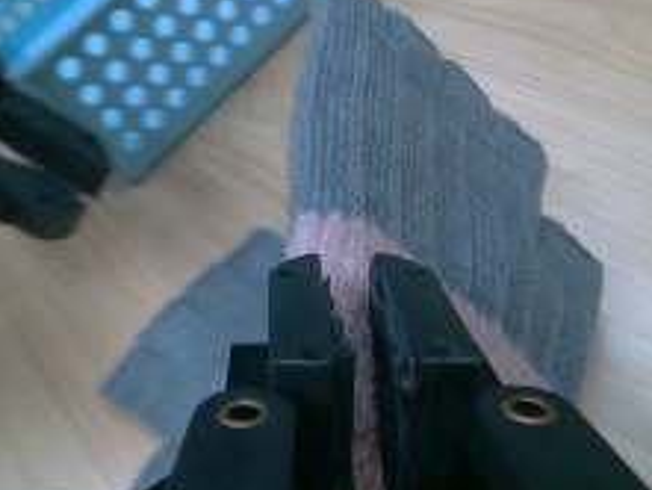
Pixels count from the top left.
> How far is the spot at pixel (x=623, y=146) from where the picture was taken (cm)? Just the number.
23
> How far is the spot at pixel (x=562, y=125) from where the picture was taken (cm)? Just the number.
25
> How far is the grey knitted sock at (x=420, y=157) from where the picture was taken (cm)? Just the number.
15
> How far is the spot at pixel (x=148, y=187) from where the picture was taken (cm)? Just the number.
31
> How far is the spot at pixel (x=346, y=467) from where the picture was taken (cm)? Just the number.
8
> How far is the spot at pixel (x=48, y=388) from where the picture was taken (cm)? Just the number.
26
